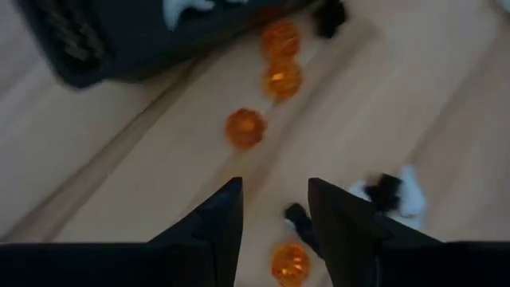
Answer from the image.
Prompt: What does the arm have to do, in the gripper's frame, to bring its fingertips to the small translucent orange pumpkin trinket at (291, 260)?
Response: Right: 1.0 cm, down: 5.9 cm, forward: 2.2 cm.

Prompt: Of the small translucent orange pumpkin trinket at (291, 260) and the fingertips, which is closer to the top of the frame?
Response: The fingertips.

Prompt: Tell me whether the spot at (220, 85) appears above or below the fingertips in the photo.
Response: Above.

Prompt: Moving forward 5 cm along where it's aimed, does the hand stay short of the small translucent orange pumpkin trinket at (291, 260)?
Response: No.

